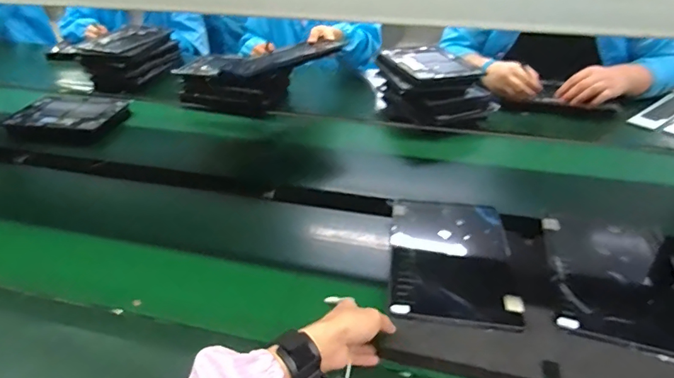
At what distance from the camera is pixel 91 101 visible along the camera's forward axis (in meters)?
1.15

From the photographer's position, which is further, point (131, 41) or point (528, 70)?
point (131, 41)

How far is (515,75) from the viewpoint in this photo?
1084 mm

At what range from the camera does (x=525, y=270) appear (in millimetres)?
645

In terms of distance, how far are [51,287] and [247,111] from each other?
0.60 meters

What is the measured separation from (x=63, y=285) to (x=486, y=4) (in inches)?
27.97

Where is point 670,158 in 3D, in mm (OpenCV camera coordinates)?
(689, -63, 980)

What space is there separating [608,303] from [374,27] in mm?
959

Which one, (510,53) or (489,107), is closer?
(489,107)

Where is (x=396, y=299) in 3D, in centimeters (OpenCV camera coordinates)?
(7.6, 14.3, 59.9)

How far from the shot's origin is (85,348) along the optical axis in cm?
57.1

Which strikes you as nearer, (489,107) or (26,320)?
(26,320)

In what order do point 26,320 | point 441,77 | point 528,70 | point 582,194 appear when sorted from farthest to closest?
point 528,70
point 441,77
point 582,194
point 26,320

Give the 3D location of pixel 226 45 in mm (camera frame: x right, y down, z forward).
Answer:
(-414, -537, 1689)

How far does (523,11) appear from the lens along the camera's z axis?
1.008 ft

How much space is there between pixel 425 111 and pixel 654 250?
1.579ft

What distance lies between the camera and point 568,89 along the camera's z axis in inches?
42.17

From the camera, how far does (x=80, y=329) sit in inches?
22.89

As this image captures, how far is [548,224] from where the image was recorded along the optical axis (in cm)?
73.0

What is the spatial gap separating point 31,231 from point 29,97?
0.71 m

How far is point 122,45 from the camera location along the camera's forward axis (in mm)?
1257

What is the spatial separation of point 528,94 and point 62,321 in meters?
1.04

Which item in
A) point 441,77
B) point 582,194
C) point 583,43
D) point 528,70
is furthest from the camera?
point 583,43
